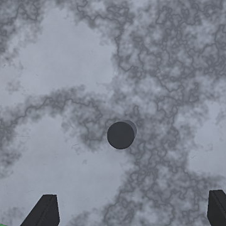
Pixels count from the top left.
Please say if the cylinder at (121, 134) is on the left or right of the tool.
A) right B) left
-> B
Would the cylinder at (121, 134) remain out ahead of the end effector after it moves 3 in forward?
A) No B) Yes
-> B
